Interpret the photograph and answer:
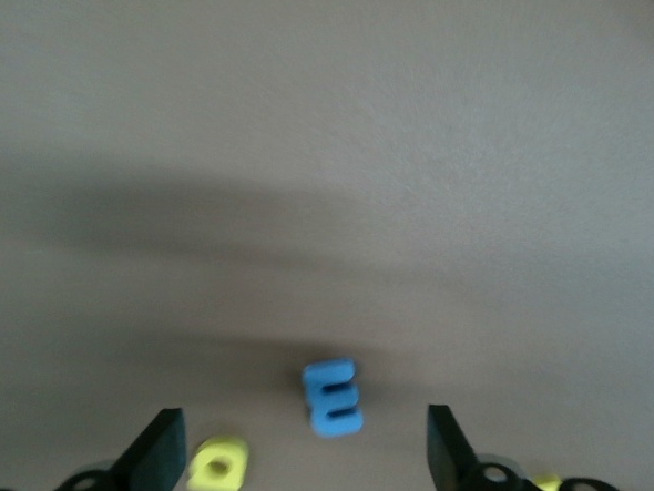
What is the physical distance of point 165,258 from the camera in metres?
0.20

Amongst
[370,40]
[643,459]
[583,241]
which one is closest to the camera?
[370,40]

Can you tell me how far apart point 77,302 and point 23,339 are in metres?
0.03

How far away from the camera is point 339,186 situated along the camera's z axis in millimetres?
196

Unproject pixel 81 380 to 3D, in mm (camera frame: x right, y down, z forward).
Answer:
(-117, 64, 204)

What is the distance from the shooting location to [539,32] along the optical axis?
0.626ft

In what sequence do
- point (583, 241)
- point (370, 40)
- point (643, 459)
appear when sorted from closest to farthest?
1. point (370, 40)
2. point (583, 241)
3. point (643, 459)

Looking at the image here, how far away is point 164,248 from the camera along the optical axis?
19.6 cm

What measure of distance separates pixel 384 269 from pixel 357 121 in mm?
69

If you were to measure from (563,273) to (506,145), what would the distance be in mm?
71

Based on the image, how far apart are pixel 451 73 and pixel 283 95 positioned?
0.08 metres

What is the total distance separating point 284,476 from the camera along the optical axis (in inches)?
8.66

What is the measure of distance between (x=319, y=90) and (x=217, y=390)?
0.15 m

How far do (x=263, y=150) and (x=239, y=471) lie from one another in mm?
157

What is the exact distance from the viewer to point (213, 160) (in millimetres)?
191

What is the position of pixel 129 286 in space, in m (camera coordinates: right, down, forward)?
(-0.091, 0.019, 0.198)

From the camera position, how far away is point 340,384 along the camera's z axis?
0.694 ft

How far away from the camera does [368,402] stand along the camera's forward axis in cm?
21.6

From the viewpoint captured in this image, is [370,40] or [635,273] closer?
[370,40]

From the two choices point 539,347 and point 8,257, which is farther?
point 539,347

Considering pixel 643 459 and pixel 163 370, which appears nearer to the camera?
pixel 163 370

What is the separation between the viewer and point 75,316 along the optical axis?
198 millimetres

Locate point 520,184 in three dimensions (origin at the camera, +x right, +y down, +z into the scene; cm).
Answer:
(9.2, -2.9, 20.2)
